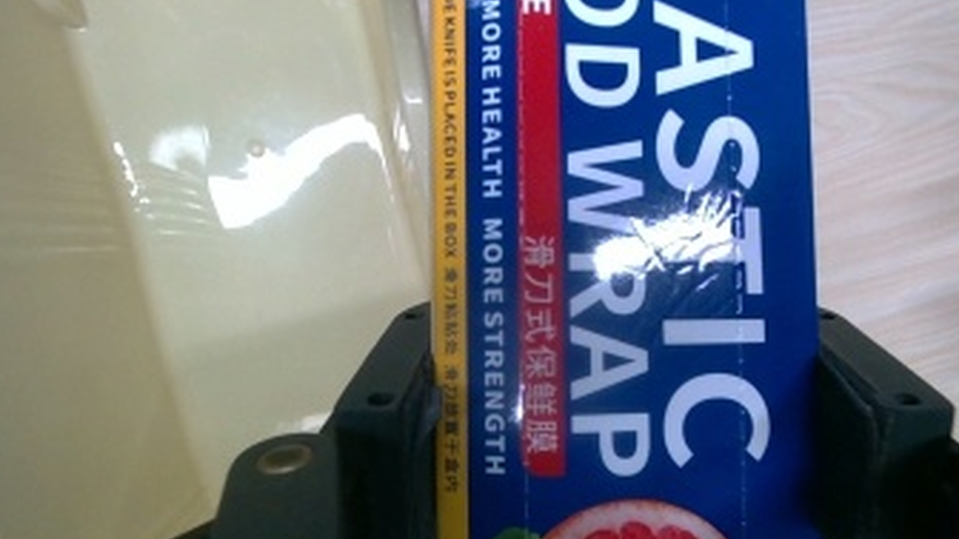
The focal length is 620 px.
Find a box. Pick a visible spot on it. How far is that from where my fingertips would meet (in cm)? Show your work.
Where the fingertips would meet: at (604, 346), depth ≈ 11.4 cm
Box: at (623, 269), depth ≈ 8.5 cm
Forward = object depth - fingertip depth = 8.5 - 11.4 = -2.9 cm
Right of the fingertips ≈ 0.0 cm
Down from the fingertips ≈ -1.2 cm
Total distance = sqrt(forward^2 + right^2 + down^2) = sqrt((-2.9)^2 + 0.0^2 + (-1.2)^2) = 3.1 cm
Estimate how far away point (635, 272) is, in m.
0.085
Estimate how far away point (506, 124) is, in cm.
8.5
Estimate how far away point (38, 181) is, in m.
0.251
